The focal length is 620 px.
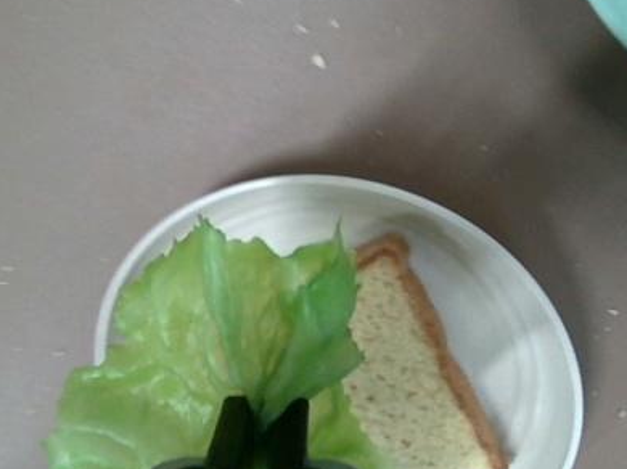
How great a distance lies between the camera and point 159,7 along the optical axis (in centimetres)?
23.7

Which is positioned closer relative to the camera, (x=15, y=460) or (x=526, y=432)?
(x=526, y=432)

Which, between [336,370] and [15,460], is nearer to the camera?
[336,370]

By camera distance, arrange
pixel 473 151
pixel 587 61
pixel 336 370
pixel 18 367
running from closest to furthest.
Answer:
pixel 336 370, pixel 587 61, pixel 473 151, pixel 18 367

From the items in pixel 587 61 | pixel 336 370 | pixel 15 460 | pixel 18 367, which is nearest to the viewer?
pixel 336 370

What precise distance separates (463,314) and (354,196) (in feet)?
0.224

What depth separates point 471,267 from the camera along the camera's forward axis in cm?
24.1

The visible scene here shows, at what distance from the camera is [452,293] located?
0.251 meters

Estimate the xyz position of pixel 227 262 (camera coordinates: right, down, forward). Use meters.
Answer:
(-0.024, 0.008, 0.172)

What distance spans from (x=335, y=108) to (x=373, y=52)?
0.085 feet

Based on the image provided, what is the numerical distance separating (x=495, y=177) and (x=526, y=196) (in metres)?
0.014

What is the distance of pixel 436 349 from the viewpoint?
9.71 inches

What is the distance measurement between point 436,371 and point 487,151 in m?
0.089

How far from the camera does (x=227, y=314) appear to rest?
16.8cm

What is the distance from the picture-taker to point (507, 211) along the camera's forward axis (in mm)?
240

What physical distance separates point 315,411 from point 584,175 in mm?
134

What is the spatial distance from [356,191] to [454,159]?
1.59 inches

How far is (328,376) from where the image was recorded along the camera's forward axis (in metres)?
0.168

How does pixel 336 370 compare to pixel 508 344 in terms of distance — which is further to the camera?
pixel 508 344

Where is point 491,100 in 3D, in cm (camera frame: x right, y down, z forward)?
(6.5, -4.9, 22.5)

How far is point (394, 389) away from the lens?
10.11 inches

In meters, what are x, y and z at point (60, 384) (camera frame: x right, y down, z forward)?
(-0.131, 0.078, 0.324)

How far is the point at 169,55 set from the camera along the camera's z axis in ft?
0.801
